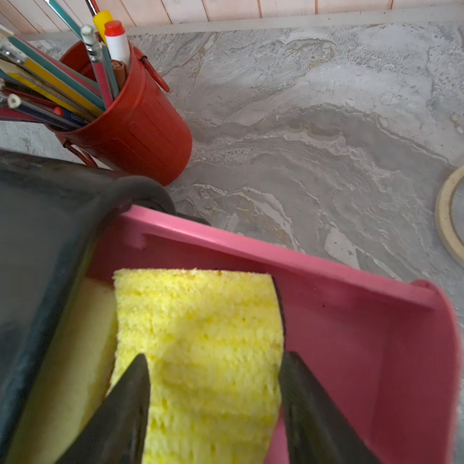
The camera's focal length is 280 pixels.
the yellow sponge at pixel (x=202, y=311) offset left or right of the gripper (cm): left 0.6
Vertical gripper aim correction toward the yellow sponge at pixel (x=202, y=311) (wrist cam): up
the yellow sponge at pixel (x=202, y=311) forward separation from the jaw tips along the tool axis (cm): 1.2
